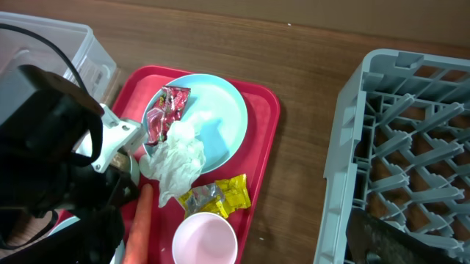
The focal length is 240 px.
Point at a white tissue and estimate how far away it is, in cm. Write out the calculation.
Location: (177, 158)
Endpoints: (155, 146), (202, 168)
Size in pixels = √((202 - 155)² + (168 - 146)²) = 52 px
Physical size ≈ 7.9 cm
Depth = focal length × physical size / size in pixels = 240 × 7.9 / 52 = 36.5 cm
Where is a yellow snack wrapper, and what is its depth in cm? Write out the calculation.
Location: (221, 197)
Endpoints: (184, 208), (248, 192)
Size in pixels = √((248 - 184)² + (208 - 192)²) = 66 px
Physical size ≈ 9.4 cm
Depth = focal length × physical size / size in pixels = 240 × 9.4 / 66 = 34.2 cm
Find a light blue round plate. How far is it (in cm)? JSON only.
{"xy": [216, 97], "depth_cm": 42.6}
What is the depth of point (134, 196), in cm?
35.2
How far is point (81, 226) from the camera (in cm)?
7.2
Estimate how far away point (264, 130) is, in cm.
39.9
